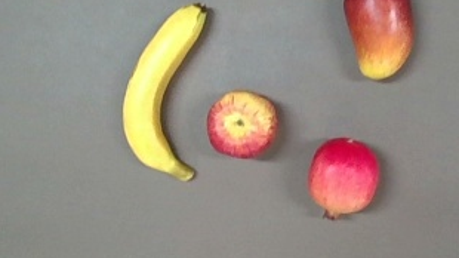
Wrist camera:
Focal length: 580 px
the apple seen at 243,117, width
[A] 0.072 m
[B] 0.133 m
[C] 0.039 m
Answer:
[A]
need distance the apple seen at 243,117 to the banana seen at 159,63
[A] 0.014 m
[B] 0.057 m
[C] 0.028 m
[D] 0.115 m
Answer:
[D]
